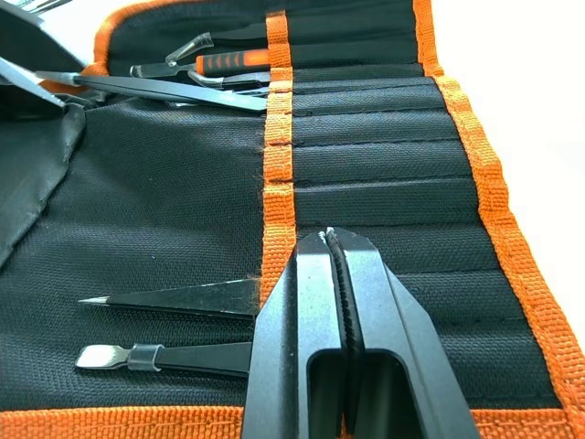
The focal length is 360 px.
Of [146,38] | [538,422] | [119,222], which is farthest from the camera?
[146,38]

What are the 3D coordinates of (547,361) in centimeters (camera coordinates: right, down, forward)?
(6.4, 3.6, 8.9)

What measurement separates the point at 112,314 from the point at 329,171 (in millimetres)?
85

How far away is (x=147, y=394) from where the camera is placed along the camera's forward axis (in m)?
0.09

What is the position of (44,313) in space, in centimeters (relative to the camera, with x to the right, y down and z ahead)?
(-7.5, 2.9, 10.8)

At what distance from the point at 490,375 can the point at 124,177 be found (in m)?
0.14

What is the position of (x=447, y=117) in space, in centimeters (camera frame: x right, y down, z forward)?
(6.2, -4.0, 14.1)

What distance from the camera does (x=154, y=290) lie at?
11.1 cm

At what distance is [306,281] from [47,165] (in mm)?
126

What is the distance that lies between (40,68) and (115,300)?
12.6 centimetres

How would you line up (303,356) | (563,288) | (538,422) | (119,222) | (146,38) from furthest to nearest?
(146,38), (119,222), (563,288), (538,422), (303,356)

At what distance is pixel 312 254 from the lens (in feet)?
0.25

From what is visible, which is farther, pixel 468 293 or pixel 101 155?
pixel 101 155

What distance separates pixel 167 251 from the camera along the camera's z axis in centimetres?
11.9

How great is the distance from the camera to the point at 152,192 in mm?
134

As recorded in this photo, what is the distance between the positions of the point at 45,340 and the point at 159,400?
4.2 centimetres

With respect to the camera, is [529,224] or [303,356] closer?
[303,356]

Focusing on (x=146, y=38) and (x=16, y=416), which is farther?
(x=146, y=38)

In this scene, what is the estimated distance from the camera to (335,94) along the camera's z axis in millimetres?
158

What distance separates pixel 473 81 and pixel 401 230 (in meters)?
0.08

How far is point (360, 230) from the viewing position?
115mm

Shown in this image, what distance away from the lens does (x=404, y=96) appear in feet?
0.50

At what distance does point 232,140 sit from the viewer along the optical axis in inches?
5.43
